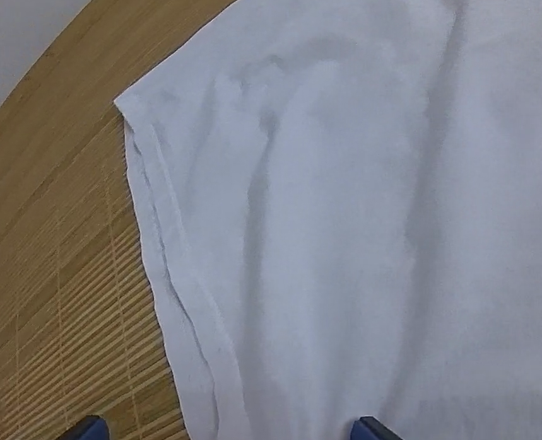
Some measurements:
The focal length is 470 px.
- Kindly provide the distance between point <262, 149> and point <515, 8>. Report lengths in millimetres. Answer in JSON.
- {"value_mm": 146}
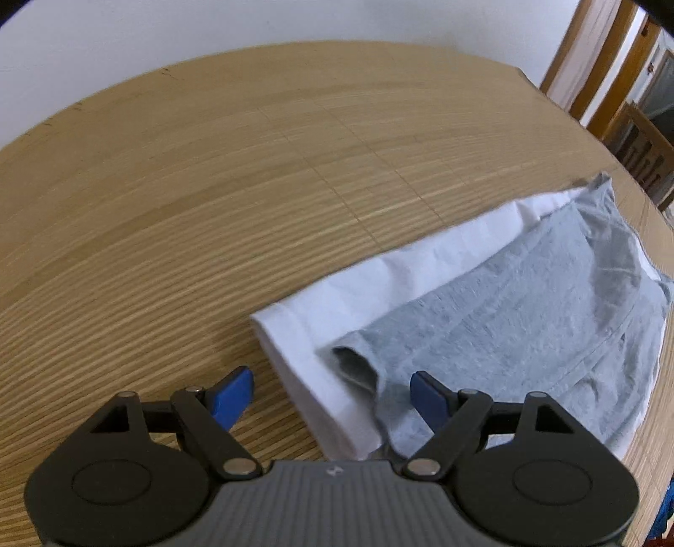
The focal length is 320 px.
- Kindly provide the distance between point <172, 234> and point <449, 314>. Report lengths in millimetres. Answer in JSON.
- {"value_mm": 190}
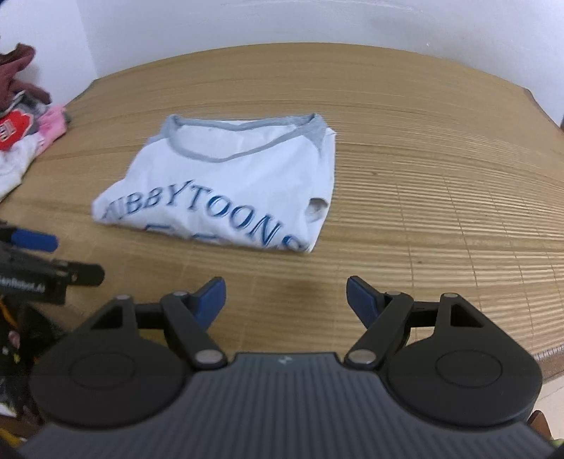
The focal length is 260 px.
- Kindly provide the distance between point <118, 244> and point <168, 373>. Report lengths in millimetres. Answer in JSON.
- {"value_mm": 229}
